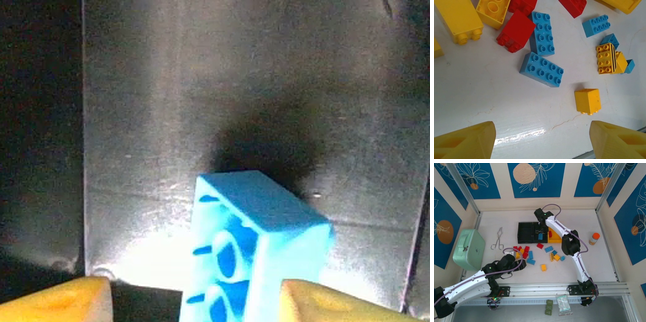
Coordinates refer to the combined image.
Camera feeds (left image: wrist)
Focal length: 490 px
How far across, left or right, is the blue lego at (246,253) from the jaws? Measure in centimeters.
right by 1.2

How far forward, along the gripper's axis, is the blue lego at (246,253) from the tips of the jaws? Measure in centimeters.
1.9

